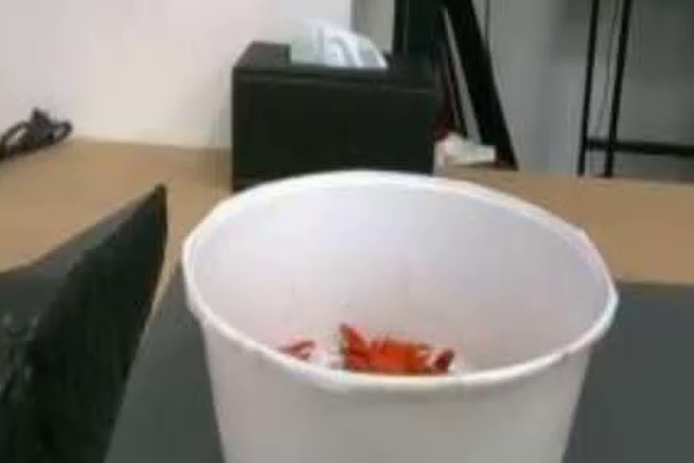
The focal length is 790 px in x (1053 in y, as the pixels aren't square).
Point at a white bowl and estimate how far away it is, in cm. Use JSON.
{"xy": [403, 383], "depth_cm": 32.6}
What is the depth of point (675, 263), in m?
0.719
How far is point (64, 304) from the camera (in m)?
0.096
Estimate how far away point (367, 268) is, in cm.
52.8
